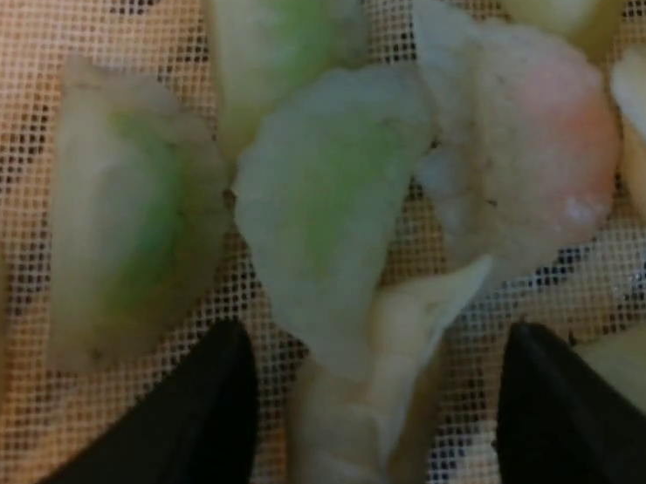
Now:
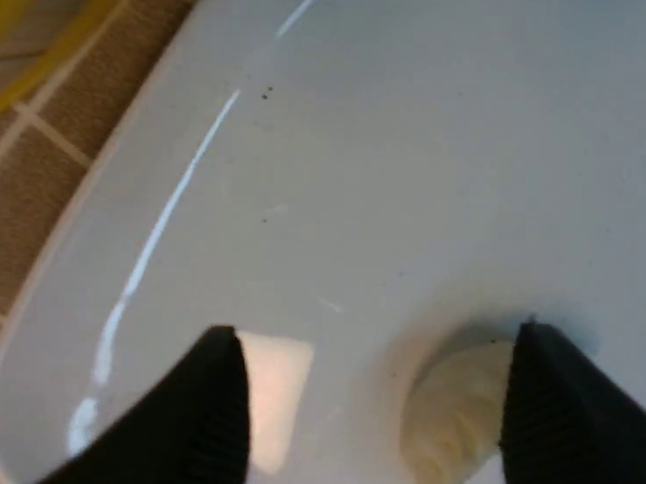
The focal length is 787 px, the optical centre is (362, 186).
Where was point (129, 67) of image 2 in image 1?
out of view
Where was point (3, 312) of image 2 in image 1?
out of view
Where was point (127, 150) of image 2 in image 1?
out of view
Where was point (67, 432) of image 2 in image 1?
out of view
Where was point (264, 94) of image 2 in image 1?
out of view
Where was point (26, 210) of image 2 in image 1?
out of view
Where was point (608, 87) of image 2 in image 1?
out of view
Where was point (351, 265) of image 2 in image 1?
out of view
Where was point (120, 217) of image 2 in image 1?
out of view
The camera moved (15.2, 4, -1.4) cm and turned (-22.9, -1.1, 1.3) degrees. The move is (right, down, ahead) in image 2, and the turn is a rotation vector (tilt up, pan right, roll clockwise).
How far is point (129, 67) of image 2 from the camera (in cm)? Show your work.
Match in image 1: out of view, so can't triangulate
Estimated depth: about 17.7 cm
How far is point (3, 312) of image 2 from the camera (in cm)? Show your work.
Match in image 1: out of view, so can't triangulate
Estimated depth: about 19.0 cm
